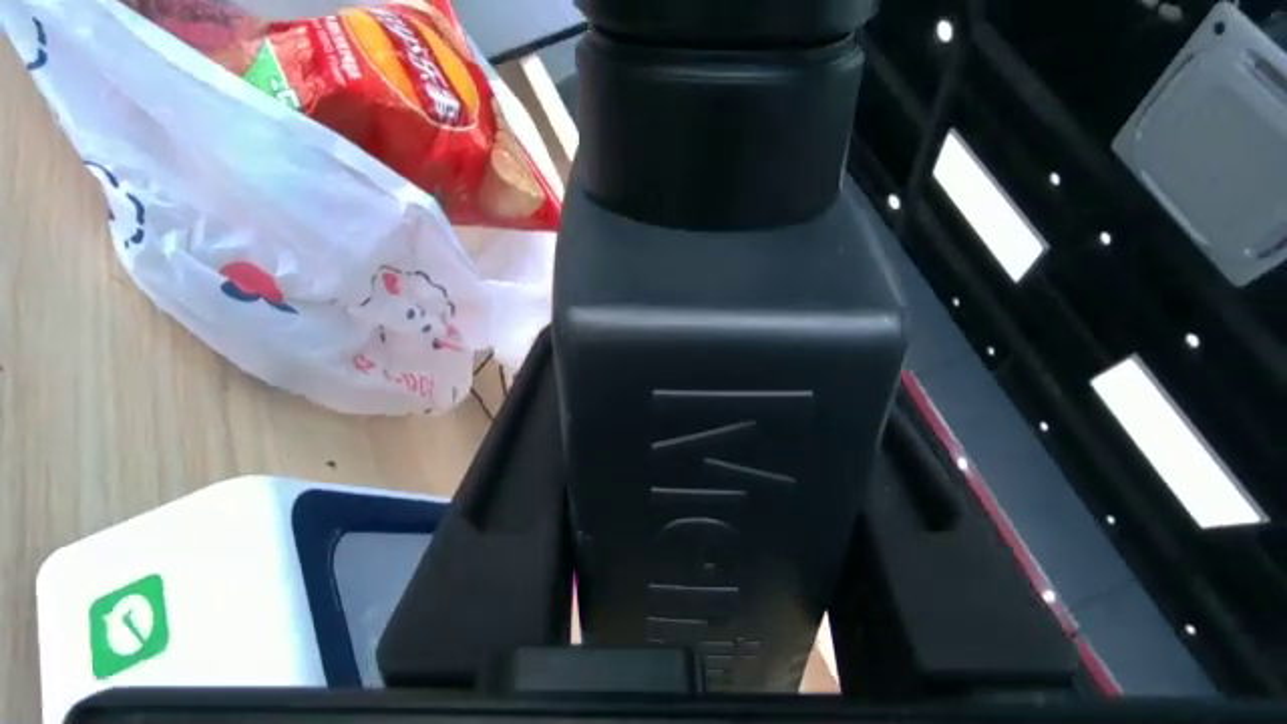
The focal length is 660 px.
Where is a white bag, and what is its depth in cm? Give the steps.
Position in the image: (288, 244)
Endpoints: (186, 325), (298, 114)
Span in the image = √((298 - 186)² + (325 - 114)²) = 239 px
True span ≈ 8.8 cm
Depth = focal length · true span / span in the image = 660 · 8.8 / 239 = 24.3 cm
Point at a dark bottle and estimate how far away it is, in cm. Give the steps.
Position in the image: (730, 344)
Endpoints: (556, 345), (903, 345)
Span in the image = 903 - 556 = 347 px
True span ≈ 3.3 cm
Depth = focal length · true span / span in the image = 660 · 3.3 / 347 = 6.3 cm
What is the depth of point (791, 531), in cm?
7.7
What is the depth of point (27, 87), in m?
0.232
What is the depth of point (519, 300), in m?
0.366
